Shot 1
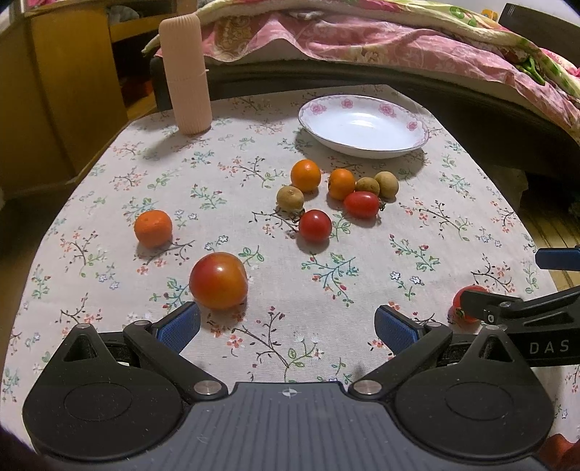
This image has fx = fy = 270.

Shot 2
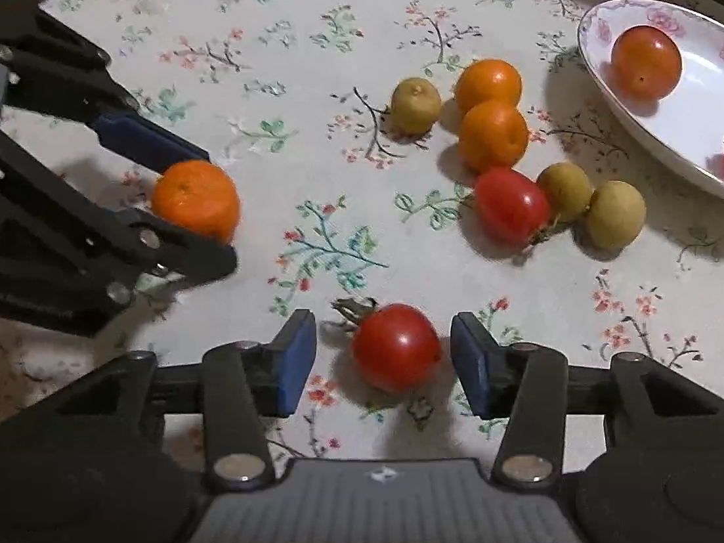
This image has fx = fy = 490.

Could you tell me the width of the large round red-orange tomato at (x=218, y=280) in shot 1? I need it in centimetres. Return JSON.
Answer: {"estimate_cm": 4.0}
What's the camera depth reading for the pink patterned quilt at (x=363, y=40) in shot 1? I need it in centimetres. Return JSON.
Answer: {"estimate_cm": 34.8}
